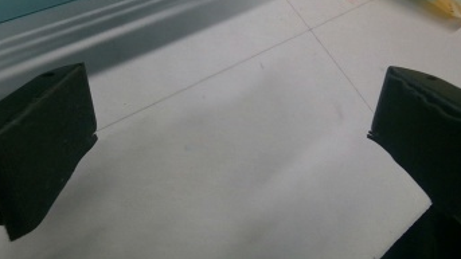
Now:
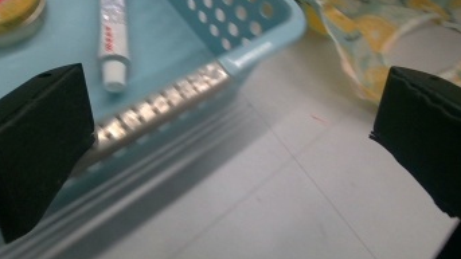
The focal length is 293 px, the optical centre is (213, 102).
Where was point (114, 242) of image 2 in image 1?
hidden
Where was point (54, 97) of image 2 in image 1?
on the gripper
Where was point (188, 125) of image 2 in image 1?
out of view
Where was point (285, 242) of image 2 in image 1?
[290, 115]
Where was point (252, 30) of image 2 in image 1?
out of view
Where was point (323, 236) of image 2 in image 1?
[338, 117]
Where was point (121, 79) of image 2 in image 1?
out of view
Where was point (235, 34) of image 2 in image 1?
out of view
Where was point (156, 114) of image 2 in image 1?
out of view
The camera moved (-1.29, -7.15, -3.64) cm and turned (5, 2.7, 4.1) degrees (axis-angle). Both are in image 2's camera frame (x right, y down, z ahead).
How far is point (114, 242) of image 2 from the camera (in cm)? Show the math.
Match in image 1: hidden, so can't triangulate
Depth by eye ≈ 16.1 cm
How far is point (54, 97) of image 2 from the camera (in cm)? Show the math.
Match in image 1: it moves with the camera, so can't triangulate
Depth by eye ≈ 6.9 cm
